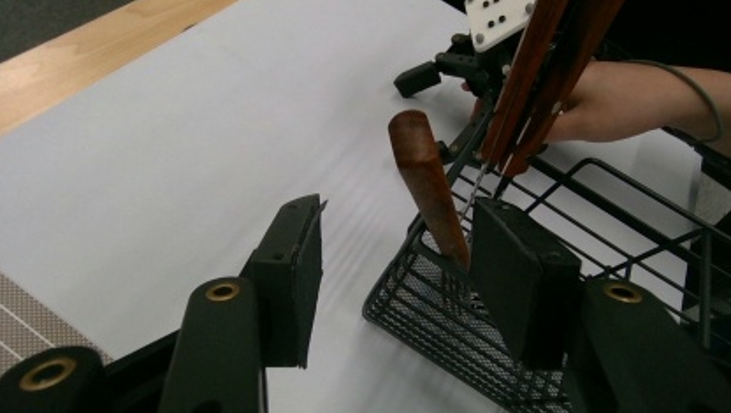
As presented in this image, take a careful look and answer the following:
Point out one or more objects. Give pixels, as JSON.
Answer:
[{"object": "single brown handle", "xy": [429, 183]}]

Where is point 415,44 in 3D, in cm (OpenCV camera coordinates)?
(5.5, -17.7, 41.7)

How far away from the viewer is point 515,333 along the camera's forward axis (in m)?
0.080

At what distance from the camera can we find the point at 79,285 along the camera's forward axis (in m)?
0.232

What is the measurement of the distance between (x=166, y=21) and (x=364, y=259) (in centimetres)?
31.5

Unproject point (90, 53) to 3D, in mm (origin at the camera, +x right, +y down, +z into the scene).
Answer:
(-249, -139, 341)

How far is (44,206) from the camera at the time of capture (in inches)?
9.78

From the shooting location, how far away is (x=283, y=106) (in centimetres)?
33.5

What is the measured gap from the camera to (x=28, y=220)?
0.795 feet

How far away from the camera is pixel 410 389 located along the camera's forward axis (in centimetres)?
24.8

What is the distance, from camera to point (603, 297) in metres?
0.067

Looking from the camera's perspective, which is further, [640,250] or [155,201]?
[640,250]

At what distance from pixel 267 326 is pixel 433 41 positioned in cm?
42.1

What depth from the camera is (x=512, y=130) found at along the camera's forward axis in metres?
0.177

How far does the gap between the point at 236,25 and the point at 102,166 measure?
0.187 m

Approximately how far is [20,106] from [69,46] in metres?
0.075

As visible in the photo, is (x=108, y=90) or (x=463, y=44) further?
(x=463, y=44)

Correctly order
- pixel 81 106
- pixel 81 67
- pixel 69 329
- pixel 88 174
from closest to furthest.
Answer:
pixel 69 329 → pixel 88 174 → pixel 81 106 → pixel 81 67
